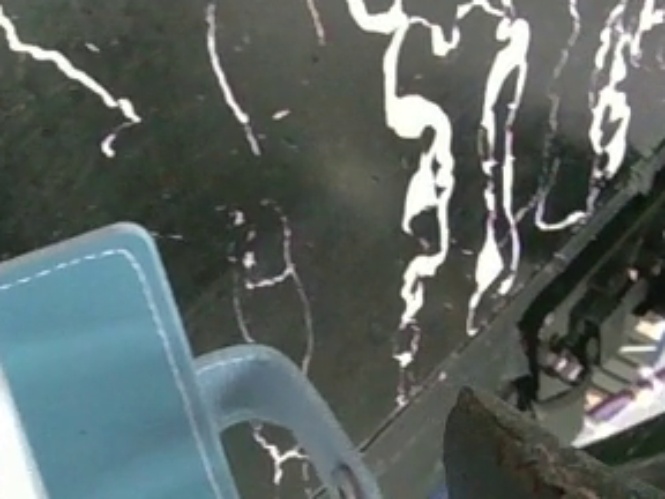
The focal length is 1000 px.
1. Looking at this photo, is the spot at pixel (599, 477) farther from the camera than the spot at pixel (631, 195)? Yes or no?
No
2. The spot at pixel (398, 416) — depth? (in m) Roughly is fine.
0.34
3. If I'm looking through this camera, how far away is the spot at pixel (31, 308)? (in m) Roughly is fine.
0.15
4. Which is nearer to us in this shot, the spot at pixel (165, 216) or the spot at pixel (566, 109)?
spot at pixel (165, 216)
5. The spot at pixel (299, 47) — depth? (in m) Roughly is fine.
0.23
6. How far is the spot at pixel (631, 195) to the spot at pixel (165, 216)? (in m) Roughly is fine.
0.26
